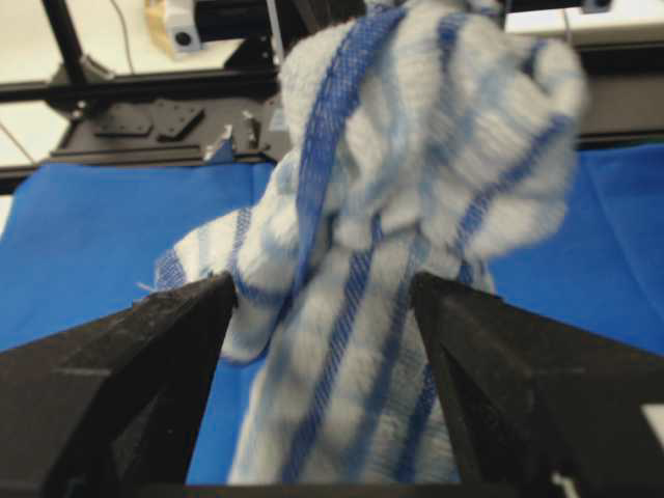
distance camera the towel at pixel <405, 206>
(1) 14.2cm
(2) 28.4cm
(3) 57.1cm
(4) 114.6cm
1
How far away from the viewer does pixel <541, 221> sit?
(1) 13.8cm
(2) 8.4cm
1
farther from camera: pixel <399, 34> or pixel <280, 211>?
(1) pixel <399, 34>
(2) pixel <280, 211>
2
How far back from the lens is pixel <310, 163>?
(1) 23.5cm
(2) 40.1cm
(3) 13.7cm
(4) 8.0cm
3
